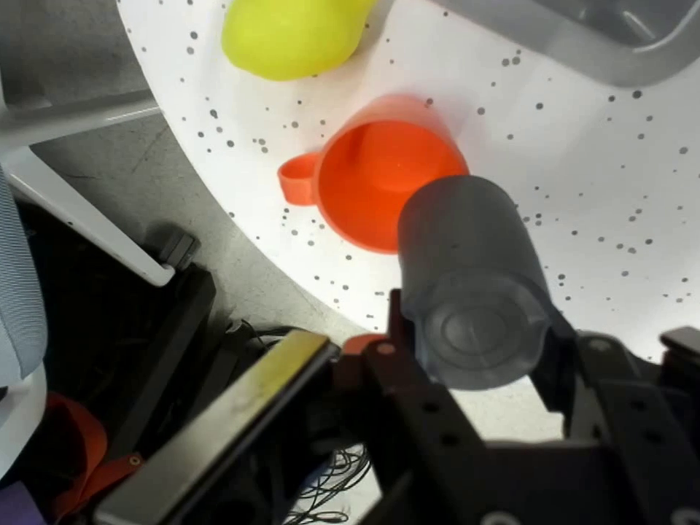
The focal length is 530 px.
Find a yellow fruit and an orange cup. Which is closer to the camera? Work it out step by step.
Yellow fruit: at (292, 37), depth ~ 17.6 cm
Orange cup: at (381, 172), depth ~ 23.3 cm
Compare the depths: 17.6 < 23.3
Answer: yellow fruit
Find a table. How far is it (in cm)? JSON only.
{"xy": [644, 292], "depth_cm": 25.6}
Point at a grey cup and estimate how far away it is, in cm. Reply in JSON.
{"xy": [464, 240], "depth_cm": 15.2}
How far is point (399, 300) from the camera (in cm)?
15.9
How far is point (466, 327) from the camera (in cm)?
14.3
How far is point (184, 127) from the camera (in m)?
0.23
